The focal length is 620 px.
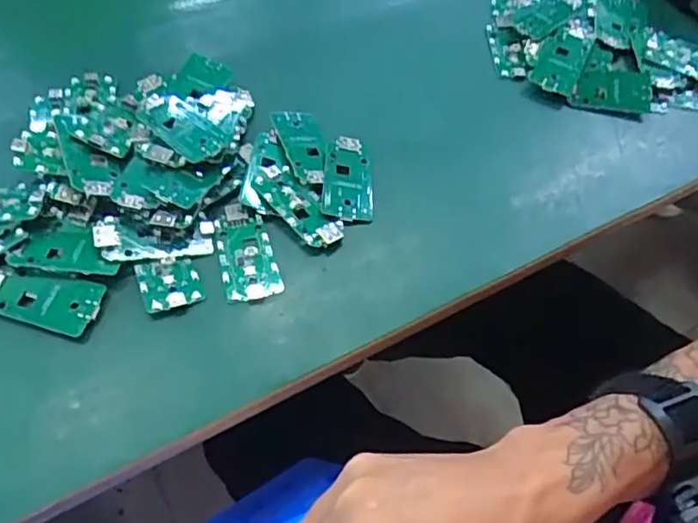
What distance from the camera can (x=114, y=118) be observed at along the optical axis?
39.3cm

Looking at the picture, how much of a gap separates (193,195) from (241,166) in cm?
4.0

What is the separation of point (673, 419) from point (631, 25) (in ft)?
1.13

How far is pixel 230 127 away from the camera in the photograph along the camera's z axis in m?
0.39

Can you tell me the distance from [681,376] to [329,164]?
23.3cm

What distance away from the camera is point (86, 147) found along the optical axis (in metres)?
0.37

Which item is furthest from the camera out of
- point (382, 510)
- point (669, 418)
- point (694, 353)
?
point (694, 353)

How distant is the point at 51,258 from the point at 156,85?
140mm

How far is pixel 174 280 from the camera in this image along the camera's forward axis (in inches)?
13.77

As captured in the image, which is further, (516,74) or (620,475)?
(516,74)

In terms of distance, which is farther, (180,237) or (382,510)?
(180,237)

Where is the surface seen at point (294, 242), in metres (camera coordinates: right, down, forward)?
(-0.033, -0.011, 0.374)

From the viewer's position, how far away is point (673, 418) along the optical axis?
0.29 m

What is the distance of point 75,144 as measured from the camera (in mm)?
371

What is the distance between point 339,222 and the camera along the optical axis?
0.38 meters

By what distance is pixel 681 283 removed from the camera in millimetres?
1203

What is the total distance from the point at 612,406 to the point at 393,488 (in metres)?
0.12

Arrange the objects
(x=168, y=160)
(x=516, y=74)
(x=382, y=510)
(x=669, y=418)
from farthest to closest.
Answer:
1. (x=516, y=74)
2. (x=168, y=160)
3. (x=669, y=418)
4. (x=382, y=510)

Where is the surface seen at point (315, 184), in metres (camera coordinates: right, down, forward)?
(-0.021, -0.048, 0.390)

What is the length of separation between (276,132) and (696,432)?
289 millimetres

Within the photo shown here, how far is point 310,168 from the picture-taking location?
39.4cm

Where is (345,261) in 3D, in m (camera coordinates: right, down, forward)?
(-0.002, 0.000, 0.374)

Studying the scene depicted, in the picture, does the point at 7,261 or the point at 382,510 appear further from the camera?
the point at 7,261
